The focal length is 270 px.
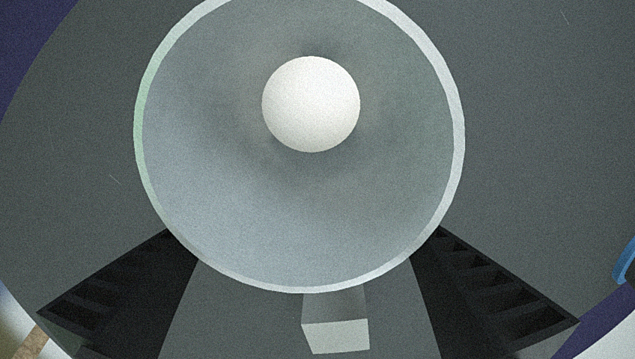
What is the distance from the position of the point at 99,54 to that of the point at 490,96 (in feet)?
0.842

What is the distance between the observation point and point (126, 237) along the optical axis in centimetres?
19.0

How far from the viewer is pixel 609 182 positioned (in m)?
0.151

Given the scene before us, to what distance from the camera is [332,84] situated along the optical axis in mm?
133

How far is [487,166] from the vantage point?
0.500 feet

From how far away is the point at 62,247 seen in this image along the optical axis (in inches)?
8.25

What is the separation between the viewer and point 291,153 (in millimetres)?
144

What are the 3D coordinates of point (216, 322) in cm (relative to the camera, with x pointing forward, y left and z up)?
(23.1, 10.2, -14.5)

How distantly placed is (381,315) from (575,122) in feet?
0.758

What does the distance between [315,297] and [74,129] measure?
0.757ft

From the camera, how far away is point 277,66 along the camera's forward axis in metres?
0.125

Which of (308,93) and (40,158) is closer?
(308,93)

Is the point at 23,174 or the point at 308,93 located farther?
the point at 23,174

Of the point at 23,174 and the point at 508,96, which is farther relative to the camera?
the point at 23,174

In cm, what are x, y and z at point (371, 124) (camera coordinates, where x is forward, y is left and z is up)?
(11.8, -2.5, 2.5)

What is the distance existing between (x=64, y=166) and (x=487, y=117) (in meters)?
0.333

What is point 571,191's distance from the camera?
0.157 metres
